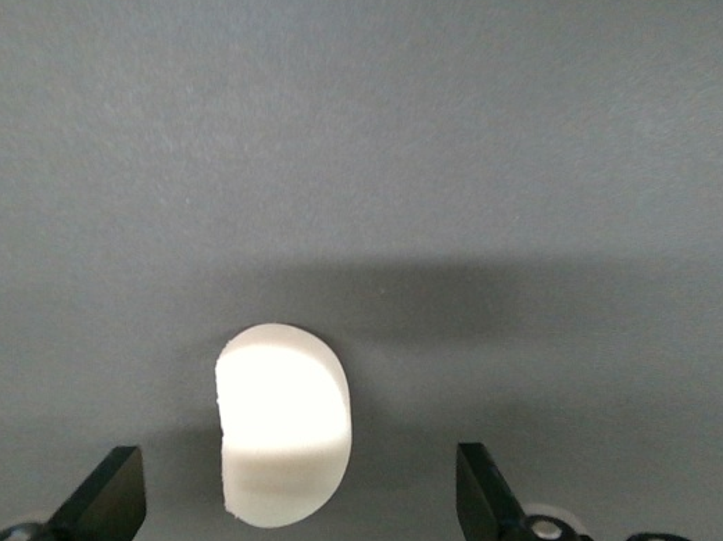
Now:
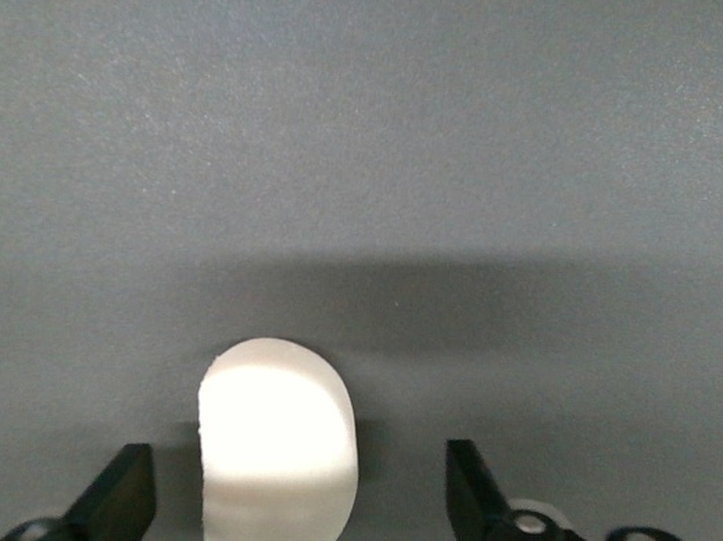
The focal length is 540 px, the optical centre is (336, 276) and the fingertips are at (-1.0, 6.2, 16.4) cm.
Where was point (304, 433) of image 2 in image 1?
[306, 402]
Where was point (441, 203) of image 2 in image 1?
[418, 202]
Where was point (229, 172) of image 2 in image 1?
[235, 182]
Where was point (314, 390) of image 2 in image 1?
[315, 367]
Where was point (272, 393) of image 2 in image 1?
[277, 368]
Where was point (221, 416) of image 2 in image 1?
[236, 387]
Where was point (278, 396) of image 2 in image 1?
[282, 371]
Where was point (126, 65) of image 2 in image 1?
[144, 94]
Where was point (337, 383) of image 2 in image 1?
[334, 362]
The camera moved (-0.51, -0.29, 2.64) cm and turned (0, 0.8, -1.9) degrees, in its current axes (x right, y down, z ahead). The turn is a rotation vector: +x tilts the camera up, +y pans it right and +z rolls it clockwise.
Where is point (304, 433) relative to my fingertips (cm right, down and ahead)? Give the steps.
In image 1: (306, 402)
Lens distortion: small
Corrected for the turn = (306, 402) rotated by (0, -0.8, 1.9) degrees = (294, 401)
Shift in y = 401 − 433 = -32 px
Pixels from centre = 401 − 276 = 125 px
Depth = (focal length × move down − pixels from centre × move ahead) ÷ shift = (540 × (-0.29) − 125 × 2.64) ÷ (-32) = (-156.6 − 330) ÷ (-32) = -486.6 ÷ (-32) = 15.2 cm
Right of the camera = (x − centre x) × depth ÷ focal length = (304 − 336) × 15.2 ÷ 540 = -0.9 cm
Down from the camera = (y − centre y) × depth ÷ focal length = (433 − 276) × 15.2 ÷ 540 = 4.4 cm
From the fingertips = (right, down, depth) − fingertips = (-0.9, 4.4, 15.2) − (-1.0, 6.2, 16.4) = (0.1, -1.8, -1.2) cm
Would the fingertips close on that exact spot? no
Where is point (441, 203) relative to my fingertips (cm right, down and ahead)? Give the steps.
In image 1: (418, 202)
Lens distortion: small
Corrected for the turn = (418, 202) rotated by (0, -0.8, 1.9) degrees = (413, 205)
Shift in x = 413 − 441 = -28 px
Pixels from centre = 413 − 336 = 77 px
Depth = (focal length × move right − pixels from centre × move ahead) ÷ shift = (540 × (-0.51) − 77 × 2.64) ÷ (-28) = (-275.4 − 203.28) ÷ (-28) = -478.68 ÷ (-28) = 17.1 cm
Right of the camera = (x − centre x) × depth ÷ focal length = (441 − 336) × 17.1 ÷ 540 = 3.3 cm
Down from the camera = (y − centre y) × depth ÷ focal length = (203 − 276) × 17.1 ÷ 540 = -2.3 cm
From the fingertips = (right, down, depth) − fingertips = (3.3, -2.3, 17.1) − (-1.0, 6.2, 16.4) = (4.3, -8.5, 0.7) cm
Would the fingertips close on that exact spot? no
